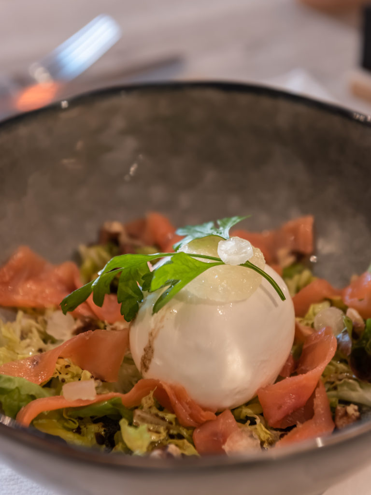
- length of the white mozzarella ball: 66 mm.
